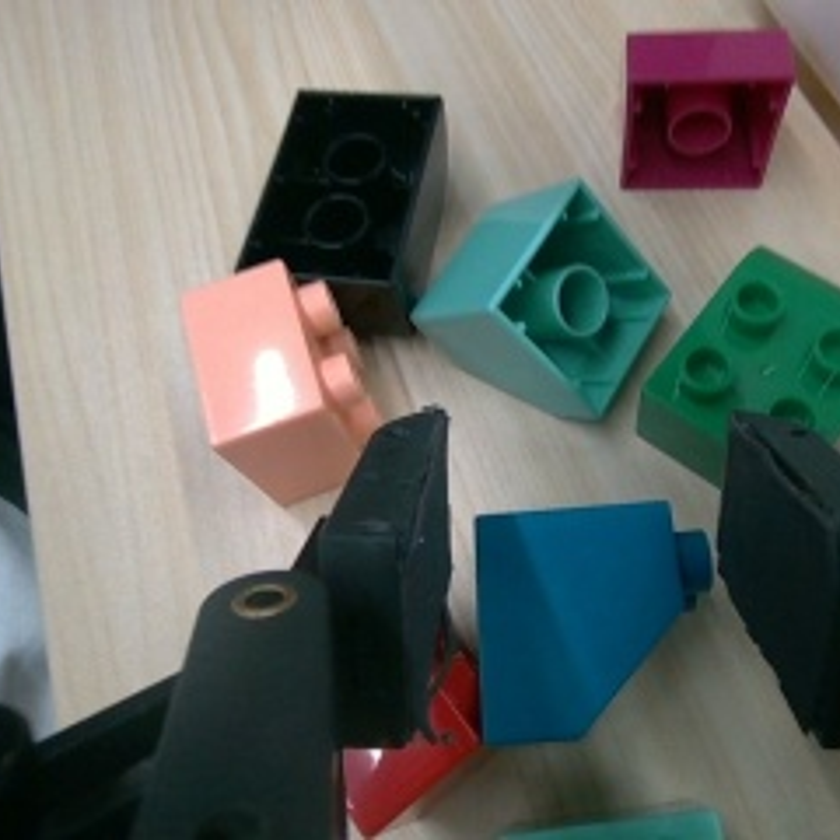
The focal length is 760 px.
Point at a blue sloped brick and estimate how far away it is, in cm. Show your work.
Location: (575, 614)
Edges: (590, 508), (601, 711)
Span in the image = sqrt((601 - 590)^2 + (711 - 508)^2) = 203 px
Physical span ≈ 2.8 cm
Depth = focal length * physical span / span in the image = 760 * 2.8 / 203 = 10.5 cm
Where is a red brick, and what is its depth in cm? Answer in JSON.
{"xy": [411, 771], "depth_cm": 9.8}
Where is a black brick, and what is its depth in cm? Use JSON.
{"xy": [351, 173], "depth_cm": 16.1}
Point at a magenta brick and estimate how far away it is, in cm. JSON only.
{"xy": [708, 106], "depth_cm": 15.1}
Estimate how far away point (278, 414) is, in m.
0.121
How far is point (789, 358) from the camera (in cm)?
13.2
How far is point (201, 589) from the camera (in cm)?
14.3
